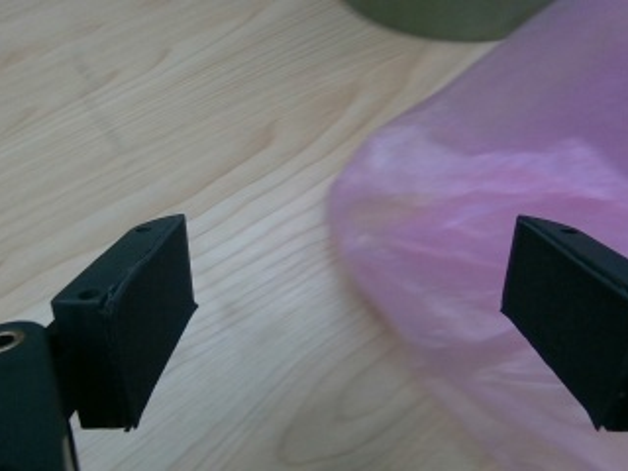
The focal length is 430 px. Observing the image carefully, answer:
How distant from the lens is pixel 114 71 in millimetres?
245

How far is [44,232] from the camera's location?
182 mm

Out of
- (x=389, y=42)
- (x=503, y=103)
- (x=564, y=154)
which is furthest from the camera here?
(x=389, y=42)

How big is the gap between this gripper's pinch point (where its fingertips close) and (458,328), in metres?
0.061

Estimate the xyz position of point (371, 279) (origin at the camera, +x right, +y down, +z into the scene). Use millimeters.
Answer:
(22, 17, 162)

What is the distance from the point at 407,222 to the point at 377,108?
70 mm

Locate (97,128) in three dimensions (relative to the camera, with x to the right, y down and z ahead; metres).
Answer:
(-0.112, -0.056, 0.218)

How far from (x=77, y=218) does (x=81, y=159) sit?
3.7cm

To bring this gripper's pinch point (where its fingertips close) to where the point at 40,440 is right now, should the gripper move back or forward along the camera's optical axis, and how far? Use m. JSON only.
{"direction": "back", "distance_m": 0.063}

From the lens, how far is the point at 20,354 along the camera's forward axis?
0.205ft

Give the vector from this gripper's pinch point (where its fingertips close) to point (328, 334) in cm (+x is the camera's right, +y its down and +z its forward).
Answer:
(-0.5, 2.9, 3.8)

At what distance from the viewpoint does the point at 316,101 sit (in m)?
0.219

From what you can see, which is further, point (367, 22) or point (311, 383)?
point (367, 22)

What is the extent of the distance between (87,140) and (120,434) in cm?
14.7

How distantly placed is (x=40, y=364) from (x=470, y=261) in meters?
0.143

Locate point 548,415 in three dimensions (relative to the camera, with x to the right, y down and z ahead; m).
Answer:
(0.073, 0.056, 0.132)

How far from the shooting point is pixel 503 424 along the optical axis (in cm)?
13.2

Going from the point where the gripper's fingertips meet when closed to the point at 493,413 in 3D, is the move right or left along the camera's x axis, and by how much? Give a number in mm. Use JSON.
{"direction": "right", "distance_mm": 47}

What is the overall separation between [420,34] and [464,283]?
0.520 ft

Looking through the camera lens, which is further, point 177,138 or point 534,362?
point 177,138

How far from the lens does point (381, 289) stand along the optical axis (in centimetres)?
15.9

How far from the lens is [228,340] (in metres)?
0.152

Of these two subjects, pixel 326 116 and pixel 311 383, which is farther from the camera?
pixel 326 116

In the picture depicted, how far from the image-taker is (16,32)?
0.277 meters

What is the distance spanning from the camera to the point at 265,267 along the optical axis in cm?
16.7

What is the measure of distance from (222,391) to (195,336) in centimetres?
2.3

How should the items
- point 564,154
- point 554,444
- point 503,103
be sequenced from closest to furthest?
1. point 554,444
2. point 564,154
3. point 503,103
